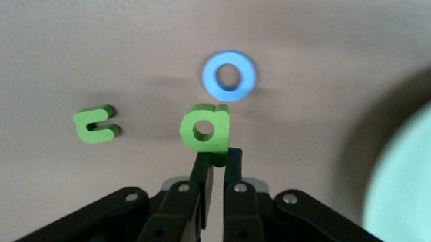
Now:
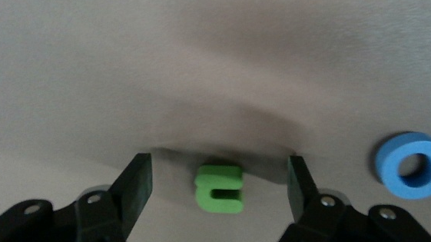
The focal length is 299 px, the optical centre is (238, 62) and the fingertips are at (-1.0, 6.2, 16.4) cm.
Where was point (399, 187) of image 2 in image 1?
[215, 89]
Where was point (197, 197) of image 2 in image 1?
[77, 131]
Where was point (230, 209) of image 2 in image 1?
[104, 138]
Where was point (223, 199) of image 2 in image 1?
[97, 131]
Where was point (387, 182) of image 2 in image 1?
[208, 86]
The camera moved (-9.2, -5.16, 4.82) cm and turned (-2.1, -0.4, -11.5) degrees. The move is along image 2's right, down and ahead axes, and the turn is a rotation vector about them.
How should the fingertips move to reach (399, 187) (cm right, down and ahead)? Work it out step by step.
Same point in image 1: (215, 89)
Lens distortion: small
Without the rotation = (215, 89) rotated by (2.1, 0.4, 11.5) degrees = (213, 73)
Shift in x = 213 − 399 = -186 px
Pixels from centre = 213 − 238 = -25 px
Depth = (focal length × move right − pixels from centre × move ahead) ÷ shift = (299 × (-9.2) − (-25) × 4.82) ÷ (-186) = (-2750.8 − (-120.5)) ÷ (-186) = -2630.3 ÷ (-186) = 14.1 cm
Right of the camera ≈ 7.7 cm
Down from the camera ≈ 6.0 cm
Offset = (right, down, depth) − fingertips = (7.7, 6.0, 14.1) − (-1.0, 6.2, 16.4) = (8.7, -0.2, -2.3) cm
Would closing now pinch that exact spot? no
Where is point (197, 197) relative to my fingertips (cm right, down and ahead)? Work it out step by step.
Same point in image 1: (77, 131)
Lens distortion: small
Without the rotation = (77, 131) rotated by (2.1, 0.4, 11.5) degrees = (71, 87)
Shift in x = 71 − 197 = -126 px
Pixels from centre = 71 − 238 = -167 px
Depth = (focal length × move right − pixels from centre × move ahead) ÷ shift = (299 × (-9.2) − (-167) × 4.82) ÷ (-126) = (-2750.8 − (-804.94)) ÷ (-126) = -1945.86 ÷ (-126) = 15.4 cm
Right of the camera = (x − centre x) × depth ÷ focal length = (197 − 238) × 15.4 ÷ 299 = -2.1 cm
Down from the camera = (y − centre y) × depth ÷ focal length = (197 − 62) × 15.4 ÷ 299 = 7.0 cm
Offset = (right, down, depth) − fingertips = (-2.1, 7.0, 15.4) − (-1.0, 6.2, 16.4) = (-1.1, 0.8, -1.0) cm
Would closing now pinch that exact spot? yes
